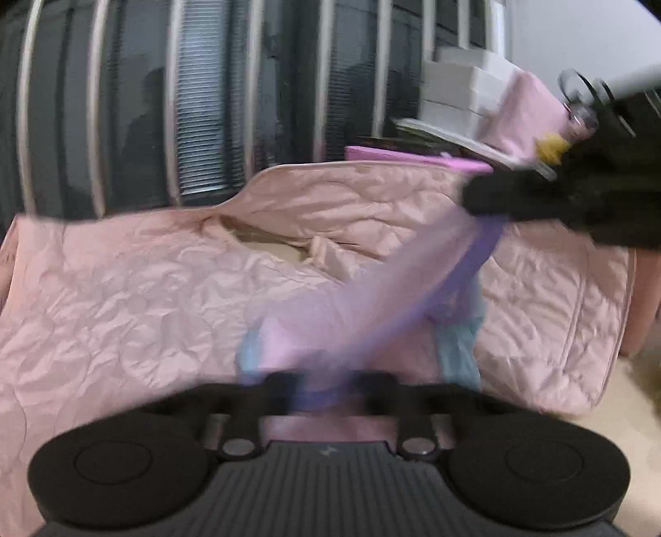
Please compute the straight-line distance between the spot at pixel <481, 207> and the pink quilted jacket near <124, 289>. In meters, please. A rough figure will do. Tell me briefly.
~0.33 m
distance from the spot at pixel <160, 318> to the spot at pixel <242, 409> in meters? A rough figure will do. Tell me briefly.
~0.21 m
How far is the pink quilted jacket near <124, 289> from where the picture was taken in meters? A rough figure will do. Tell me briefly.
I'd estimate 0.28 m.
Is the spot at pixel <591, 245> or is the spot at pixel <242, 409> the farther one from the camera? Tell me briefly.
The spot at pixel <591, 245> is farther.
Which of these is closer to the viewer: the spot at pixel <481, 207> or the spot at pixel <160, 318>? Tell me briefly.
The spot at pixel <481, 207>, by the look of it.
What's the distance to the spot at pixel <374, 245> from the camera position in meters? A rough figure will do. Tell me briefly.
0.39 m or so.
